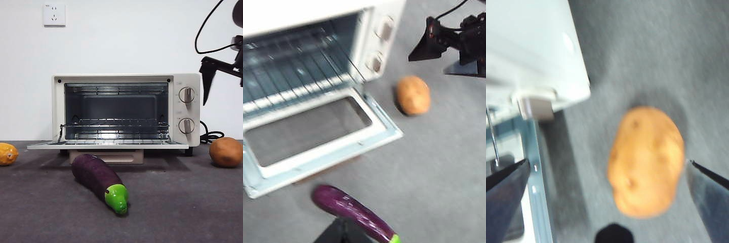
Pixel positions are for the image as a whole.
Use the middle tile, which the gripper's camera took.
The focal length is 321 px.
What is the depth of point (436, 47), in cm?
56.3
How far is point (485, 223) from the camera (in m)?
0.566
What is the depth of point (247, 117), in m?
0.568
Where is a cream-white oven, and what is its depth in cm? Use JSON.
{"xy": [280, 57], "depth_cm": 66.4}
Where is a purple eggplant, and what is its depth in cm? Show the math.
Location: (355, 215)
Edge pixels: (313, 188), (399, 240)
Span in pixels = sqrt((399 - 313)**2 + (240 - 188)**2) = 100 px
True span ~ 16.0 cm
Distance from the camera = focal length * true span / span in pixels = 321 * 16.0 / 100 = 51.4 cm
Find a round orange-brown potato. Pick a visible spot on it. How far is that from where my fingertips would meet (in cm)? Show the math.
Where the fingertips would meet: pixel (345, 240), depth ~ 12.3 cm
Round orange-brown potato: pixel (413, 95), depth ~ 63.4 cm
Ahead = object depth - fingertip depth = 63.4 - 12.3 = 51.1 cm
Right of the fingertips ~ 13.8 cm
Down from the fingertips ~ -16.2 cm
Distance = sqrt(ahead**2 + right**2 + down**2) = sqrt(51.1**2 + 13.8**2 + (-16.2)**2) = 55.4 cm
